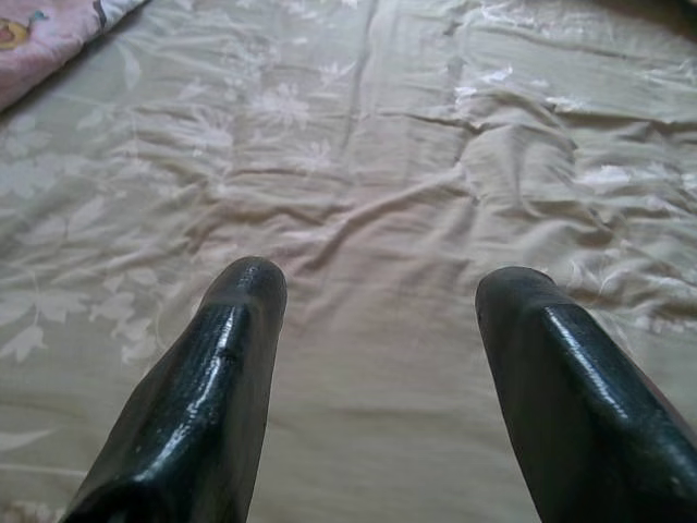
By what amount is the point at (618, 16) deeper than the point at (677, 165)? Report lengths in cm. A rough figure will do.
23 centimeters

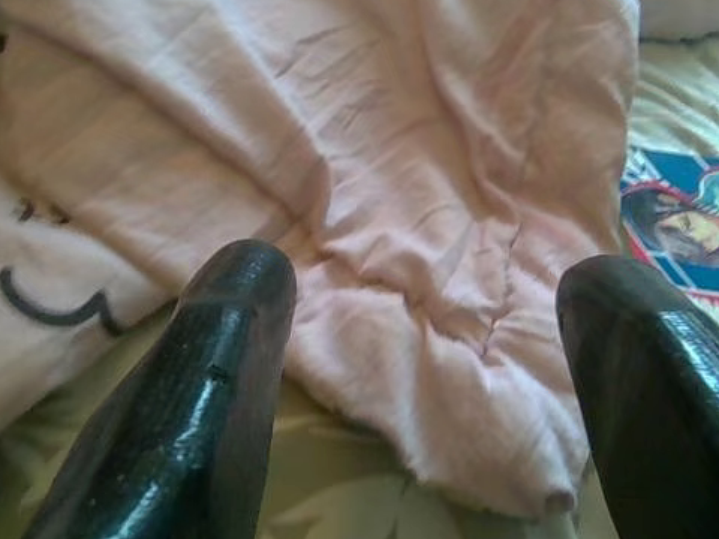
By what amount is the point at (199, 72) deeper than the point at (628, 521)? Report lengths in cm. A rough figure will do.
15 centimeters

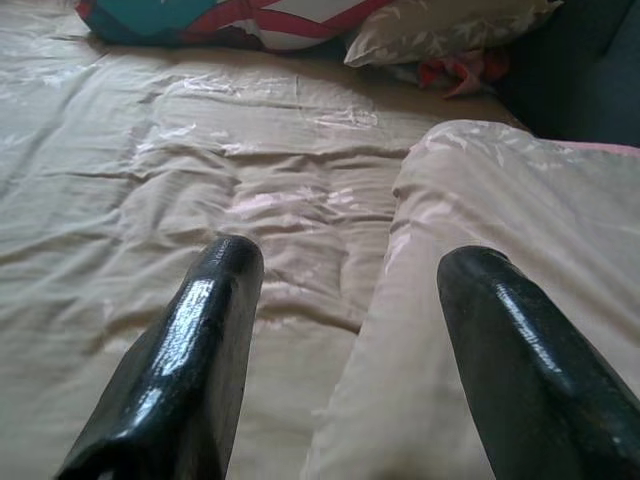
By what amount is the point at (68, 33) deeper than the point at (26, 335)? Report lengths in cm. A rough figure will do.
56 centimeters

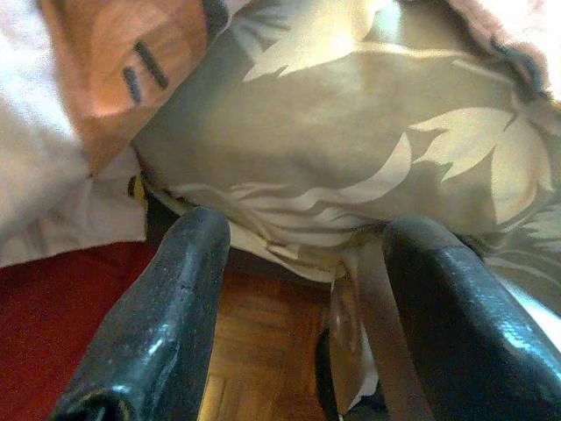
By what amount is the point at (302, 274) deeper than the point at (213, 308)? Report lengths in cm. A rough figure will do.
23 centimeters

